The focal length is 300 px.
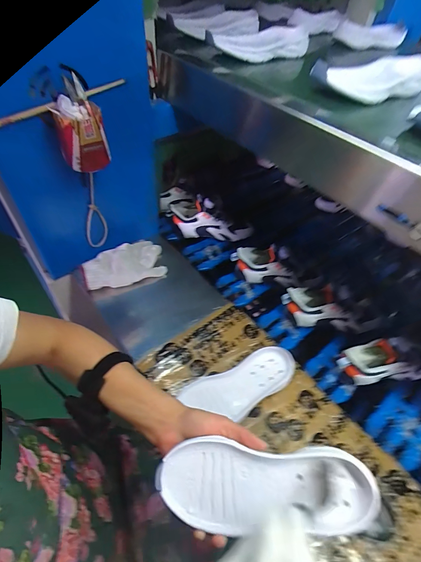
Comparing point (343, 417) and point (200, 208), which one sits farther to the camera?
point (200, 208)

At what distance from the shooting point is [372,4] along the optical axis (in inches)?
31.25

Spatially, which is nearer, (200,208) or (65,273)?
(65,273)

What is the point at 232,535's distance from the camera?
30.8 cm

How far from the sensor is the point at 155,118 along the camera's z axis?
23.95 inches

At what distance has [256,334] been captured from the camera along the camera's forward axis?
0.599 metres

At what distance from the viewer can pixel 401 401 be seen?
564mm

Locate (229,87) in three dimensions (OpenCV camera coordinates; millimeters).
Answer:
(37, -381, 582)

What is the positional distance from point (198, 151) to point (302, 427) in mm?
681

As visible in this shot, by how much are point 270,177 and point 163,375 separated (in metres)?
0.798

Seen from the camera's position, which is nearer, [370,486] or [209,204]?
[370,486]

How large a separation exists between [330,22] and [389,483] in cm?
101.6

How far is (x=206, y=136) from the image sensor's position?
2.407 feet

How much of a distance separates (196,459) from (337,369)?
1.150ft

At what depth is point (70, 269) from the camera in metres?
0.679

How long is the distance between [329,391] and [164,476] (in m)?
0.377

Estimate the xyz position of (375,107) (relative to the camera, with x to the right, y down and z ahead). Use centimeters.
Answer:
(24.6, -25.9, 44.2)

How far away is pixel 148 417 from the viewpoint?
0.378m

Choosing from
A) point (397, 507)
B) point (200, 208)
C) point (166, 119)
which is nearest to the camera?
point (397, 507)

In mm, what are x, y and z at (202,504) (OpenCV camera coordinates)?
(-9, 245, 325)

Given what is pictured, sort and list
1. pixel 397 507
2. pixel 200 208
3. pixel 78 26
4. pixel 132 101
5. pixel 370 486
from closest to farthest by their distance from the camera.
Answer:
pixel 370 486 → pixel 78 26 → pixel 397 507 → pixel 132 101 → pixel 200 208

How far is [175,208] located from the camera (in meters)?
0.793

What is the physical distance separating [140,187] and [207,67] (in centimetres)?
30.5
